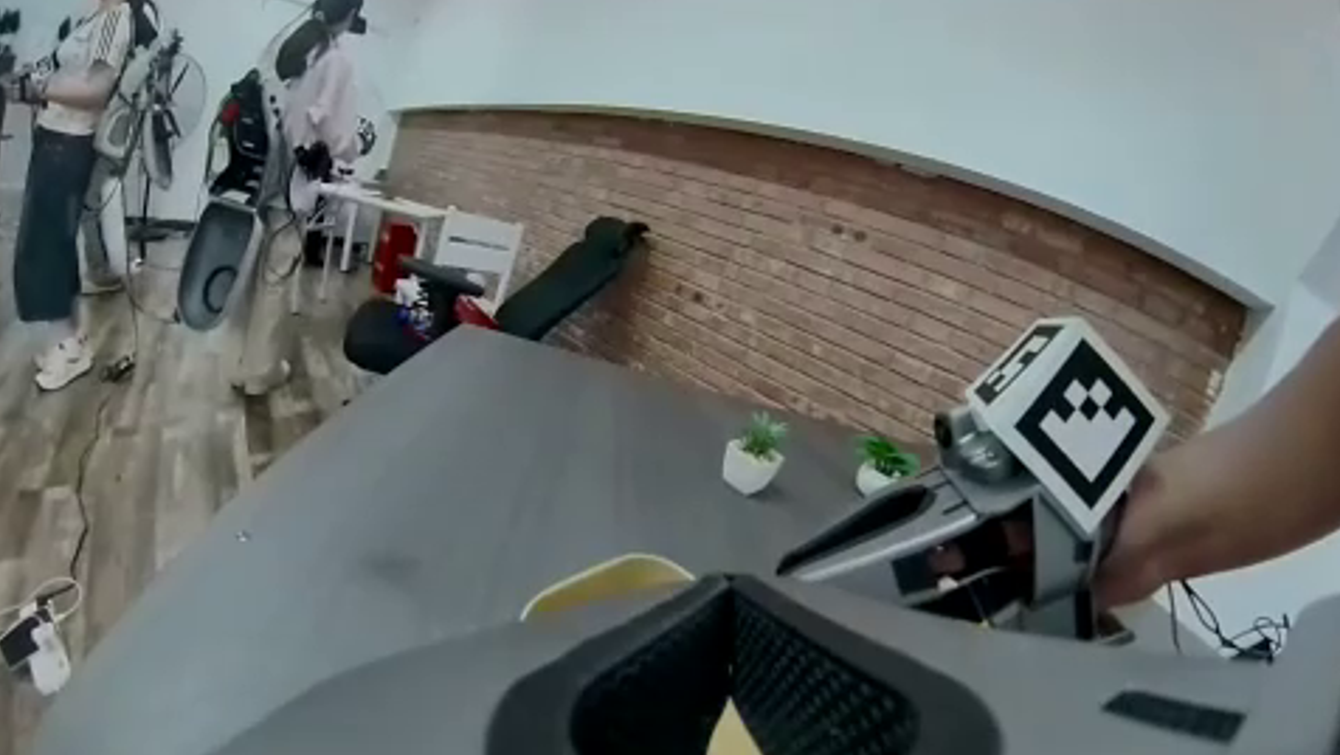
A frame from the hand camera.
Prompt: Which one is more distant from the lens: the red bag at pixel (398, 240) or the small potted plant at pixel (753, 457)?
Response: the red bag

